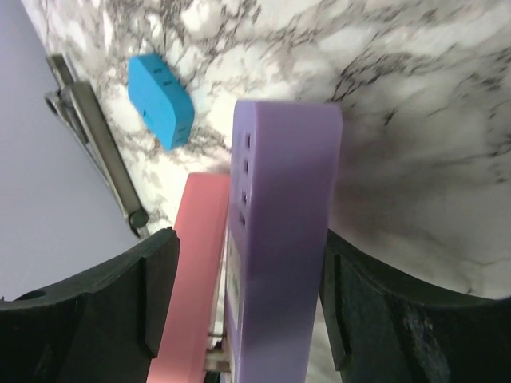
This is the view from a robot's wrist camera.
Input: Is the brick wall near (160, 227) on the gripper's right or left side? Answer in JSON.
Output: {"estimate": null}
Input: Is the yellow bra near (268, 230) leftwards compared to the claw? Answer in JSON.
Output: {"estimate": null}
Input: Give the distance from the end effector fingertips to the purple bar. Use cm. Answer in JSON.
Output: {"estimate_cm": 4.3}
